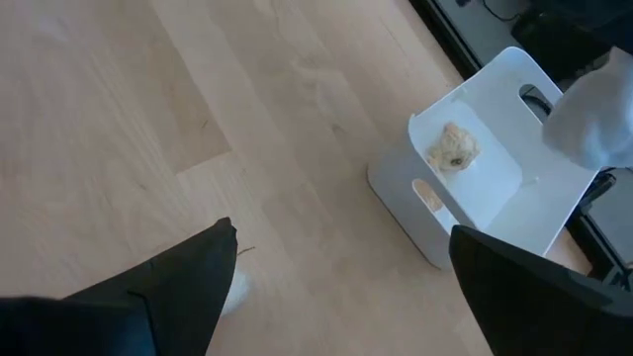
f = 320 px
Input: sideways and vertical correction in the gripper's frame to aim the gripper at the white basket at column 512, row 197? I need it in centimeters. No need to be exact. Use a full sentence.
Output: It's 20 cm right and 8 cm down in the gripper's frame.
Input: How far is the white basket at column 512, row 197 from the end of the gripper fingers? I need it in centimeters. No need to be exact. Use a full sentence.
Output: From the fingertips, the distance to the white basket at column 512, row 197 comes to 31 cm.
